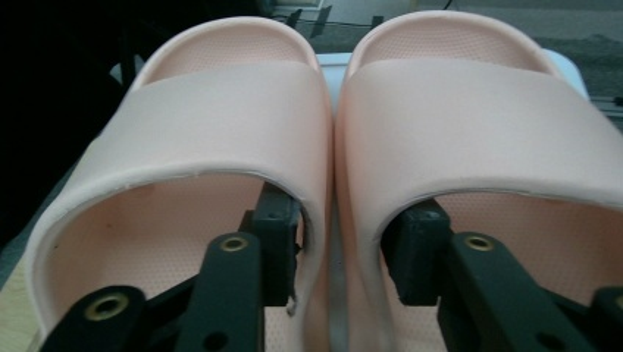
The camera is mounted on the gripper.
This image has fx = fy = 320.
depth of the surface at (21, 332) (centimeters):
33
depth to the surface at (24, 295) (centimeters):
35
